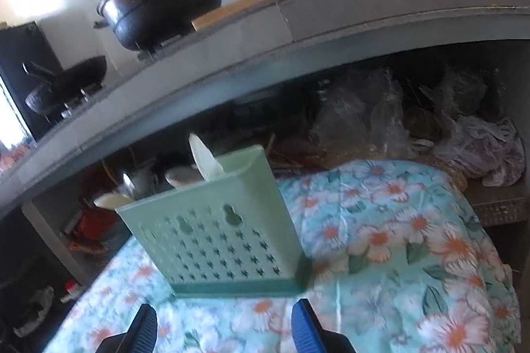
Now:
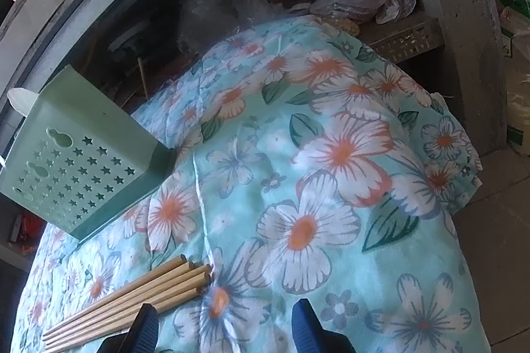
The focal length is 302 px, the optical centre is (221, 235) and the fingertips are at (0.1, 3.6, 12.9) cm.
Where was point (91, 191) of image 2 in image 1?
[225, 267]
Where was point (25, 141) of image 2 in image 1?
[187, 196]
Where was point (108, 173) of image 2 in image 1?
[254, 262]
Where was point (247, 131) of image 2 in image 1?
[389, 283]
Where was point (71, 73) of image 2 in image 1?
[264, 158]
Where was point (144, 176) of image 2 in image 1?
[288, 281]
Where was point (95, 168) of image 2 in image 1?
[245, 253]
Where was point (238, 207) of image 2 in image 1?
[370, 348]
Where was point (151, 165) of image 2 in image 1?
[296, 273]
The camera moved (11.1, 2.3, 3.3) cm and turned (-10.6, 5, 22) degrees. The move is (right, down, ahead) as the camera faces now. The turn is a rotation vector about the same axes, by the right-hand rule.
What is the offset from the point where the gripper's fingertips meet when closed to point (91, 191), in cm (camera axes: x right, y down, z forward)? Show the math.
Same point in image 1: (225, 267)
Lens distortion: too large to triangulate
Depth by eye ≈ 28.6 cm
Right of the camera ≈ -13.3 cm
Down from the camera ≈ -4.5 cm
Offset = (right, down, depth) - fingertips = (-13.3, -4.5, 28.6) - (0.1, 3.6, 12.9) = (-13.4, -8.1, 15.7) cm
Between the fingers? no
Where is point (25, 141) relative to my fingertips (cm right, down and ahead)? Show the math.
Same point in image 1: (187, 196)
Lens distortion: too large to triangulate
Depth by eye ≈ 22.8 cm
Right of the camera ≈ -18.3 cm
Down from the camera ≈ -8.8 cm
Offset = (right, down, depth) - fingertips = (-18.3, -8.8, 22.8) - (0.1, 3.6, 12.9) = (-18.4, -12.4, 9.9) cm
Between the fingers? no
